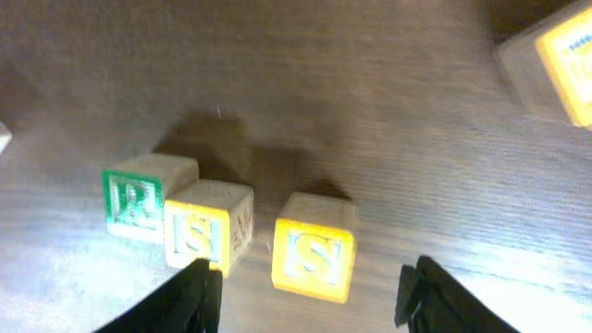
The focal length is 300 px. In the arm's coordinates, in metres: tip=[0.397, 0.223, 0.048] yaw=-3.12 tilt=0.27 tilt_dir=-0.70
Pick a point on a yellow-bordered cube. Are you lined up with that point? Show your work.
Yellow-bordered cube: at (313, 240)
Going straight down, the gripper lands at: (306, 237)
Error right in the picture ≈ 0.003 m
Error up in the picture ≈ -0.001 m
Picture right, in the arm's axes = (cos(yaw), sin(yaw)) = (cos(-3.12), sin(-3.12)) = (-1.000, -0.022)
Picture up, in the arm's axes = (-sin(yaw), cos(yaw)) = (0.022, -1.000)
Move = error right × picture right + error up × picture up = 0.003 × (-1.000, -0.022) + (-0.001) × (0.022, -1.000) = (-0.003, 0.001) m
Goal = tip + move = (0.397, 0.223) + (-0.003, 0.001) = (0.394, 0.224) m
Distance to move = √((-0.003)² + 0.001²) = 0.003 m
Lined up (within 0.02 m)? 0.003 < 0.02, so yes
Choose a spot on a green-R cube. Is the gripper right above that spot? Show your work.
Green-R cube: at (154, 175)
Going straight down, the gripper lands at: (306, 237)
Error right in the picture ≈ -0.067 m
Error up in the picture ≈ 0.020 m
Picture right, in the arm's axes = (cos(yaw), sin(yaw)) = (cos(-3.12), sin(-3.12)) = (-1.000, -0.022)
Picture up, in the arm's axes = (-sin(yaw), cos(yaw)) = (0.022, -1.000)
Move = error right × picture right + error up × picture up = -0.067 × (-1.000, -0.022) + 0.020 × (0.022, -1.000) = (0.067, -0.019) m
Goal = tip + move = (0.397, 0.223) + (0.067, -0.019) = (0.464, 0.204) m
Distance to move = √(0.067² + (-0.019)²) = 0.070 m
Lined up (within 0.02 m)? 0.070 ≥ 0.02, so no
